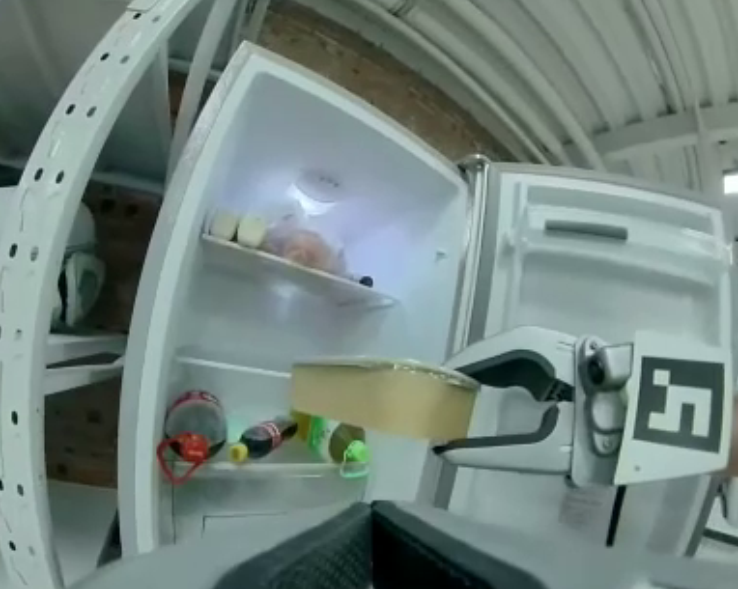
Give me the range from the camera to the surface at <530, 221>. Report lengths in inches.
16.9
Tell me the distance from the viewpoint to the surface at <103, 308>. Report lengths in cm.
63.7
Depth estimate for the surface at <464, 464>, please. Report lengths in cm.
17.7
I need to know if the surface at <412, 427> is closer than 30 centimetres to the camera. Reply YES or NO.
YES
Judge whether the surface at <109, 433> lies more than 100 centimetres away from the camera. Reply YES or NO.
NO
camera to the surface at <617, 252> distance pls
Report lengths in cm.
36.4
